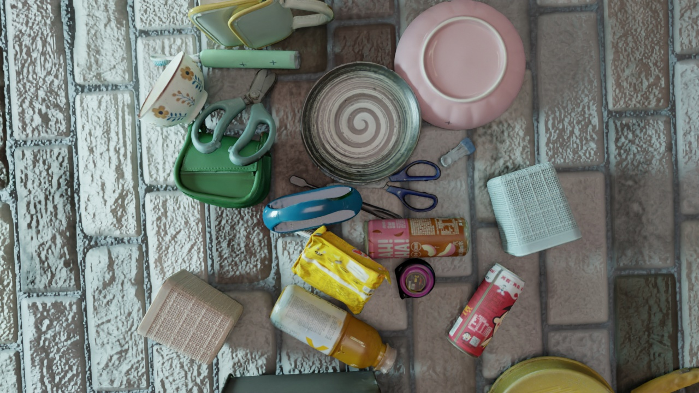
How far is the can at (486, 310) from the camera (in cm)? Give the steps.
Edge pixels: (511, 271), (460, 350)
Physical size across the view ≈ 13.6 cm
Size in the image = √((511 - 460)² + (350 - 271)²) = 94 px
Focal length ≈ 500 px
Depth = focal length × physical size / size in the image = 500 × 13.6 / 94 = 72.3 cm
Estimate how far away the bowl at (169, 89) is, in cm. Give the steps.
Edge pixels: (190, 56), (147, 123)
Physical size across the view ≈ 11.4 cm
Size in the image = √((190 - 147)² + (123 - 56)²) = 80 px
Depth = focal length × physical size / size in the image = 500 × 11.4 / 80 = 71.2 cm
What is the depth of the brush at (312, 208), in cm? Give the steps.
Edge pixels: (263, 220), (361, 198)
Physical size across the view ≈ 14.3 cm
Size in the image = √((361 - 263)² + (220 - 198)²) = 100 px
Depth = focal length × physical size / size in the image = 500 × 14.3 / 100 = 71.5 cm
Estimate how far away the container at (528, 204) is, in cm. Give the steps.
Edge pixels: (519, 169), (544, 249)
Physical size across the view ≈ 11.8 cm
Size in the image = √((544 - 519)² + (249 - 169)²) = 84 px
Depth = focal length × physical size / size in the image = 500 × 11.8 / 84 = 70.2 cm
